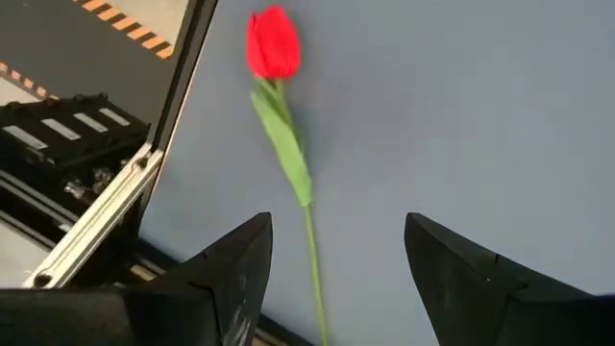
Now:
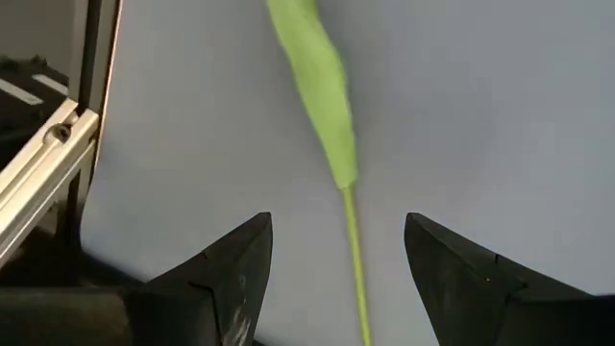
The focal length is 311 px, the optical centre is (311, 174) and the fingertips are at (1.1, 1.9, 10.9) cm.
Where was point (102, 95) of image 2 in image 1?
[168, 140]
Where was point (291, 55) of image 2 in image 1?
[268, 128]
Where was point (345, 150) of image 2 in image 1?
[305, 183]
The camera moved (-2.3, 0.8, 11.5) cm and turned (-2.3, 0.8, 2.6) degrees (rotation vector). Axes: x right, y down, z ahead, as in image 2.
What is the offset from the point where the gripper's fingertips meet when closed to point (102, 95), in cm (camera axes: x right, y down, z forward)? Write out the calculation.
Same point in image 1: (168, 140)
Lens distortion: small
Corrected for the turn = (168, 140) rotated by (2.3, -0.8, -2.6) degrees = (160, 134)
Parallax in x = 160 - 102 = 58 px
Pixels from centre = 160 - 311 = -151 px
Depth = (focal length · move right - pixels from centre · move ahead) / parallax = (311 · (-2.3) - (-151) · 11.5) / 58 = (-715.3 - (-1736.5)) / 58 = 1021.2 / 58 = 17.6 cm
Right of the camera ≈ -12.0 cm
Down from the camera ≈ -4.5 cm
Offset = (right, down, depth) - fingertips = (-12.0, -4.5, 17.6) - (1.1, 1.9, 10.9) = (-13.1, -6.4, 6.7) cm
Between the fingers? no
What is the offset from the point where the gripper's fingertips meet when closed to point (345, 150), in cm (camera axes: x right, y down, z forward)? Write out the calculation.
Same point in image 1: (305, 183)
Lens distortion: small
Corrected for the turn = (305, 183) rotated by (2.3, -0.8, -2.6) degrees = (301, 171)
Parallax in x = 301 - 345 = -44 px
Pixels from centre = 301 - 311 = -10 px
Depth = (focal length · move right - pixels from centre · move ahead) / parallax = (311 · (-2.3) - (-10) · 11.5) / (-44) = (-715.3 - (-115)) / (-44) = -600.3 / (-44) = 13.6 cm
Right of the camera = (x - centre x) · depth / focal length = (345 - 311) · 13.6 / 311 = 1.5 cm
Down from the camera = (y - centre y) · depth / focal length = (150 - 174) · 13.6 / 311 = -1.0 cm
Offset = (right, down, depth) - fingertips = (1.5, -1.0, 13.6) - (1.1, 1.9, 10.9) = (0.4, -2.9, 2.7) cm
Between the fingers? no
